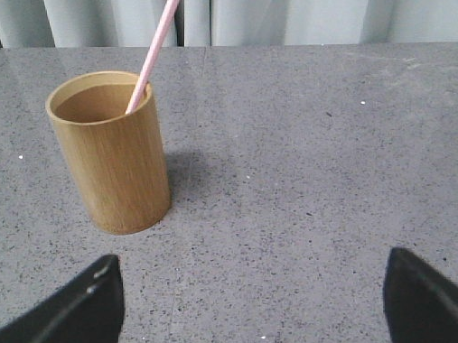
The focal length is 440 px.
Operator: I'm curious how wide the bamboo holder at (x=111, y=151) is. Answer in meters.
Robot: roughly 0.077 m
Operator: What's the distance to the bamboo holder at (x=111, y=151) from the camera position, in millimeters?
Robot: Roughly 346 mm from the viewpoint.
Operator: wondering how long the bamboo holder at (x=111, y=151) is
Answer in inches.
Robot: About 5.7 in, I think.
